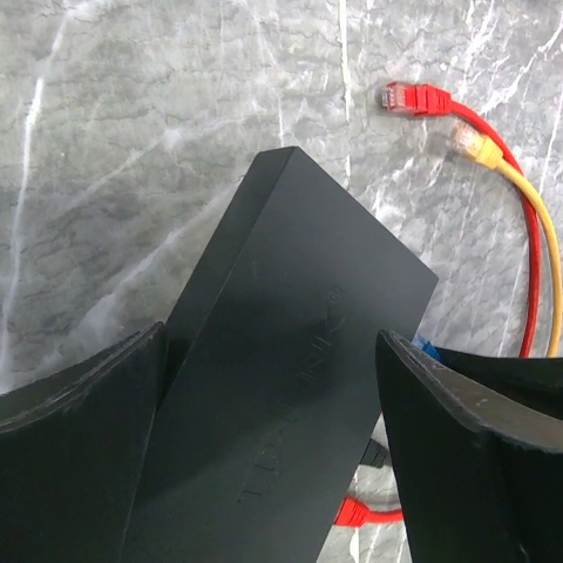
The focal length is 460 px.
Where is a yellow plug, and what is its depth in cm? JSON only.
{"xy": [475, 146], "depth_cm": 24.2}
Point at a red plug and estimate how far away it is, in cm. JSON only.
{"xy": [402, 99], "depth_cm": 21.1}
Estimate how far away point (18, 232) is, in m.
0.13
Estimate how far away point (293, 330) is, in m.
0.16
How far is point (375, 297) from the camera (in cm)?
18.0
